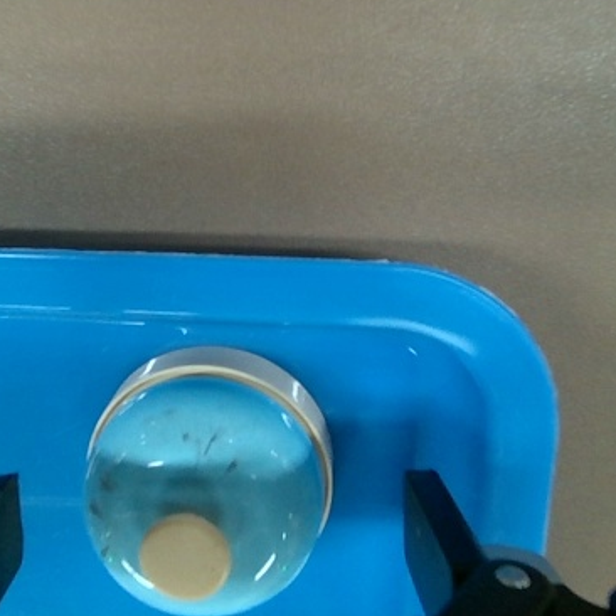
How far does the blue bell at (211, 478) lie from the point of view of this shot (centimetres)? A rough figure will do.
14 centimeters
